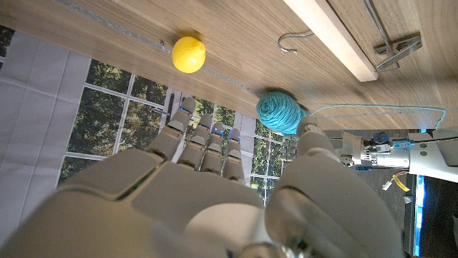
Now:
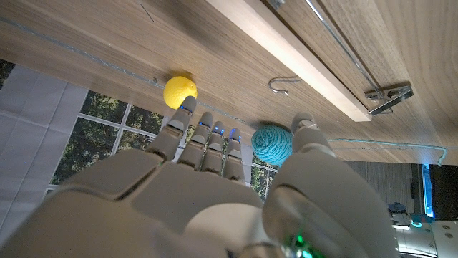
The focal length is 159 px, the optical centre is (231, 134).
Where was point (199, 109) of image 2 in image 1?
[204, 76]
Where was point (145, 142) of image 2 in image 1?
[152, 113]
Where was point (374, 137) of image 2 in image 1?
[377, 100]
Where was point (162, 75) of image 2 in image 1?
[169, 37]
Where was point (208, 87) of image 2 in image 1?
[216, 49]
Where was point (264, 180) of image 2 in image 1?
[266, 151]
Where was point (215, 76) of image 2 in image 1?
[224, 35]
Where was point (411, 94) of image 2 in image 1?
[420, 45]
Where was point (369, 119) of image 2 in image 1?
[375, 78]
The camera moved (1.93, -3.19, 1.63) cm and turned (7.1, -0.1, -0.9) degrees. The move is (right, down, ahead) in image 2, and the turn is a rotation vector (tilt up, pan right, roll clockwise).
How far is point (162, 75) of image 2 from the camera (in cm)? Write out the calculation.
Match in image 1: (169, 37)
Lens distortion: small, but non-square pixels can throw off triangulation
Depth by eye ≈ 33.4 cm
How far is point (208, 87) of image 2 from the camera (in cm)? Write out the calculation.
Match in image 1: (216, 49)
Lens distortion: small, but non-square pixels can throw off triangulation
Depth by eye ≈ 34.2 cm
